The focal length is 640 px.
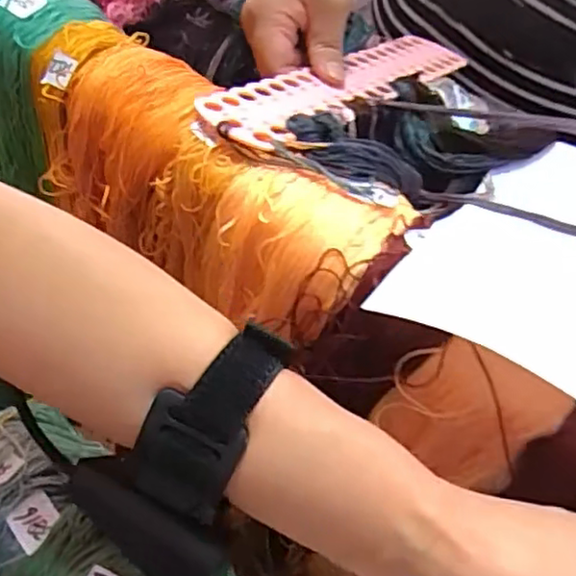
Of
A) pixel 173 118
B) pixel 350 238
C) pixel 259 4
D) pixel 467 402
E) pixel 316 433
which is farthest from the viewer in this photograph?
pixel 259 4

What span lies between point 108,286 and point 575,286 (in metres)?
0.26

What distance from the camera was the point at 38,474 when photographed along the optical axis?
0.32 meters

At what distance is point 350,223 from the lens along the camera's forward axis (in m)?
0.32

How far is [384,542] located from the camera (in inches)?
8.61

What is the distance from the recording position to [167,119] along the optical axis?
1.171 ft

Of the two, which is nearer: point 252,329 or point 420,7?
point 252,329

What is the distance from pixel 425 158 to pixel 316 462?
28.5 centimetres

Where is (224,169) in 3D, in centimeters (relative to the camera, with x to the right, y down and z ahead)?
(-3.5, -6.5, 34.6)

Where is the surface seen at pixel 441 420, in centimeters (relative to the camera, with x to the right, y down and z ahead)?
(6.8, 5.8, 29.6)

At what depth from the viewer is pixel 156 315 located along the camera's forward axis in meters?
0.23

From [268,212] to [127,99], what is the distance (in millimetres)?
117

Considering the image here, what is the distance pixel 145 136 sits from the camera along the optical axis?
0.36m

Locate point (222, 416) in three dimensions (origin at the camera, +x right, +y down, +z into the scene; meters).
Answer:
(-0.023, 0.044, 0.224)

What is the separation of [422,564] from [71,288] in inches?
5.81

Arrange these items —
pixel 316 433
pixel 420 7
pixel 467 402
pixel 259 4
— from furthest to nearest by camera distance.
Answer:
pixel 420 7 > pixel 259 4 > pixel 467 402 > pixel 316 433

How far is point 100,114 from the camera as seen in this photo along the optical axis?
0.37 m

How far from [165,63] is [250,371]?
237 millimetres

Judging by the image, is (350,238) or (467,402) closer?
(467,402)

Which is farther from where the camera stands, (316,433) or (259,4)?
(259,4)

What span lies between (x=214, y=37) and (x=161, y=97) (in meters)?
0.21

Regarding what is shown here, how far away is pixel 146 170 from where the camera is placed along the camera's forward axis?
36.1cm

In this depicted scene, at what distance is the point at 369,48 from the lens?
1.623ft
